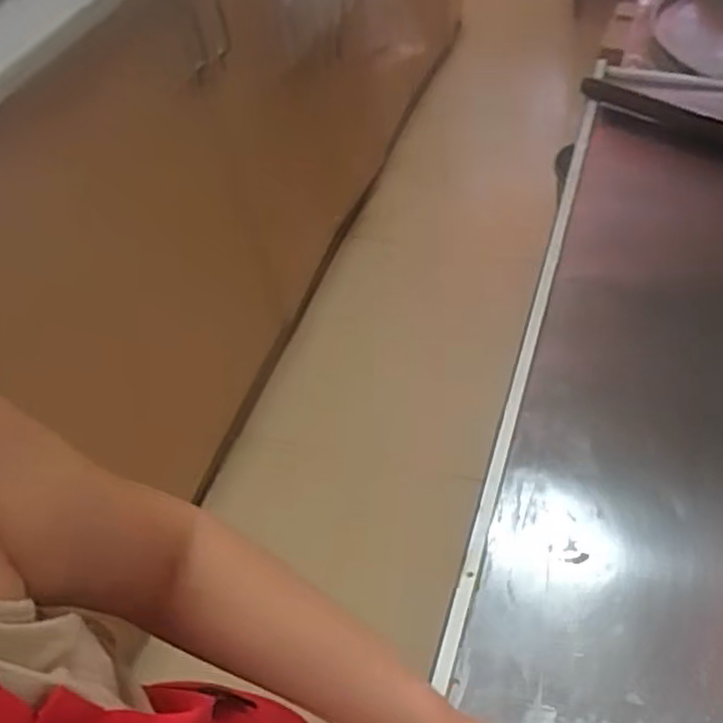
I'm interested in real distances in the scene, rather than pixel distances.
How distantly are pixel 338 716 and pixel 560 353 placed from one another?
57.6cm

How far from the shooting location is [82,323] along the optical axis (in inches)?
92.21

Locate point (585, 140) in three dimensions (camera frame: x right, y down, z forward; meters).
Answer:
(0.361, -0.344, 1.116)

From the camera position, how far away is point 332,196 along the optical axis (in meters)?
2.05

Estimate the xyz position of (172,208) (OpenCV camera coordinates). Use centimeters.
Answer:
(-51.0, -42.3, 220.6)

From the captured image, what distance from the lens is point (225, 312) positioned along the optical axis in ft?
7.51

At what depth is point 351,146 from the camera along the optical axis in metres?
1.93

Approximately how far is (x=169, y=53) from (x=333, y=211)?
71.5cm

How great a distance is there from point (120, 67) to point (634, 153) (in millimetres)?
956

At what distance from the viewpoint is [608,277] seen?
3.214 ft

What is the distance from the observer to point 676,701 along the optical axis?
1.819 ft

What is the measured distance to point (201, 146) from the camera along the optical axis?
208.7 cm

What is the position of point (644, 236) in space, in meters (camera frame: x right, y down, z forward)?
(0.448, -0.193, 1.077)

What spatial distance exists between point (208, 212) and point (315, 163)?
1.244ft

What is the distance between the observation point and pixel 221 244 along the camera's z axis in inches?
87.59

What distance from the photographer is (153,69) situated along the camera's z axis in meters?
1.46
